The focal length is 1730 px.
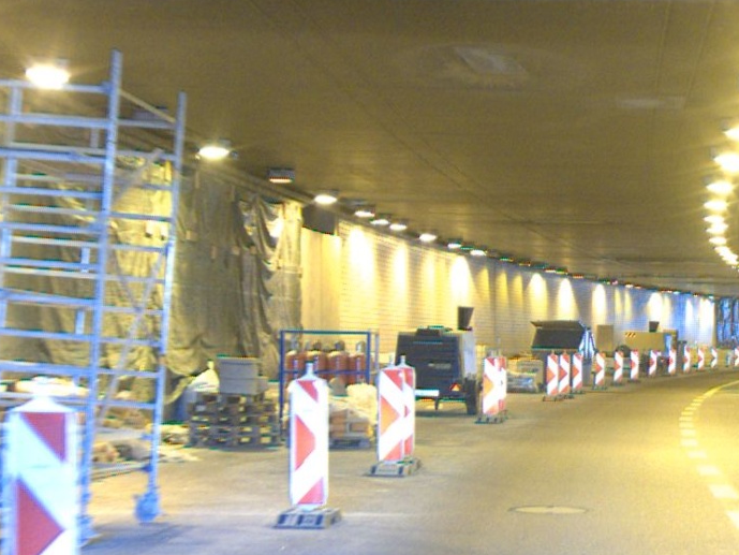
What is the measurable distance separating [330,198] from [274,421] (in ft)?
37.2

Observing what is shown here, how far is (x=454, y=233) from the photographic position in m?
50.6

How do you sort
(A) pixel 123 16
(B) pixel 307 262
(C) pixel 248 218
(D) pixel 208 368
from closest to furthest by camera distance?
(A) pixel 123 16 → (D) pixel 208 368 → (C) pixel 248 218 → (B) pixel 307 262

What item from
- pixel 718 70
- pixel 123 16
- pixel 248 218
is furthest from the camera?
pixel 248 218

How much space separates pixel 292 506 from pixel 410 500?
1.25 metres

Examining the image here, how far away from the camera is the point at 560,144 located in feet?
88.3

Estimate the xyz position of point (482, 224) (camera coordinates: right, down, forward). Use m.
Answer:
(3.01, -1.36, 46.58)

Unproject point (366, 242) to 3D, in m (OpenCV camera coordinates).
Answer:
(-0.07, -0.86, 44.46)

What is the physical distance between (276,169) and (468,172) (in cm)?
353

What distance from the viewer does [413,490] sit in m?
17.9

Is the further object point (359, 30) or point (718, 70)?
point (718, 70)

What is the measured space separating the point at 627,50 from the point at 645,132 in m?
7.12

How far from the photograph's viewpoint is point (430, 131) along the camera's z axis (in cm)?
2604

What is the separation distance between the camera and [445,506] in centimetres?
1616

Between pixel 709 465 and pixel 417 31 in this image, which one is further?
pixel 709 465

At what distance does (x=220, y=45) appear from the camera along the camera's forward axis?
18983 mm

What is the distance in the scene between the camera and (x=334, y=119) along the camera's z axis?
24.9 metres

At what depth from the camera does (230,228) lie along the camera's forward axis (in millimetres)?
31763

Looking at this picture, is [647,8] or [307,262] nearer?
[647,8]

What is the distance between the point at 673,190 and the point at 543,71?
1541cm

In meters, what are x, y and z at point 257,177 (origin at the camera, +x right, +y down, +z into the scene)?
(-2.09, -1.81, 33.67)

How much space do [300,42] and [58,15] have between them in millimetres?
2537

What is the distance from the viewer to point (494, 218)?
44.2 m
